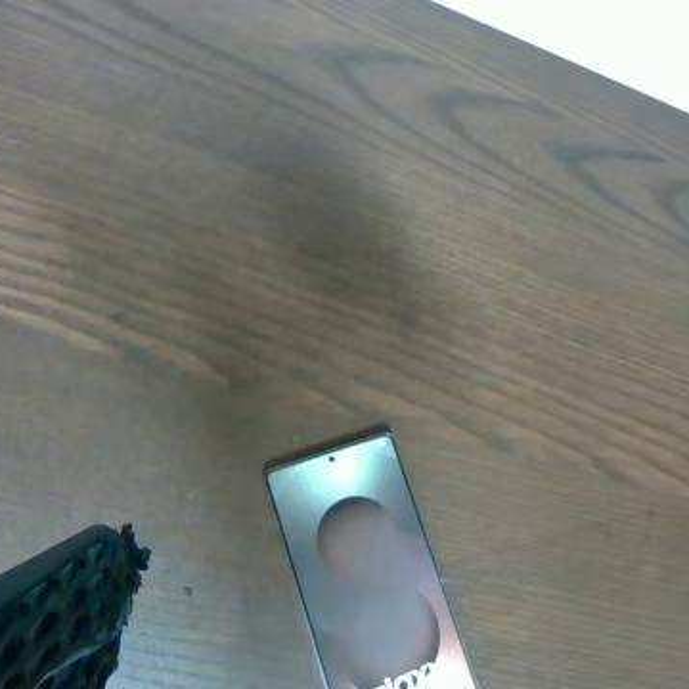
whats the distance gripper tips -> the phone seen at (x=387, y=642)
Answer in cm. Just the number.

27.1

